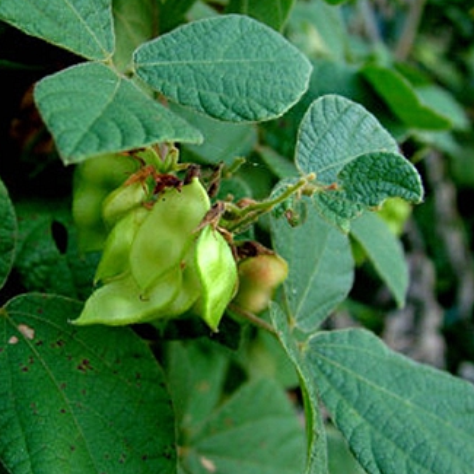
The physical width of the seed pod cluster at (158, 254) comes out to 21 mm.
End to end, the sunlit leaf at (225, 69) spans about 24 mm.
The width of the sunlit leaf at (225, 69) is 14 mm.
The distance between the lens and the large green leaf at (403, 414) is 193 mm.
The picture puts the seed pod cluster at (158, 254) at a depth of 171 mm.
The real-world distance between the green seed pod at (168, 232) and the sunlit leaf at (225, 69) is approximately 24 mm.
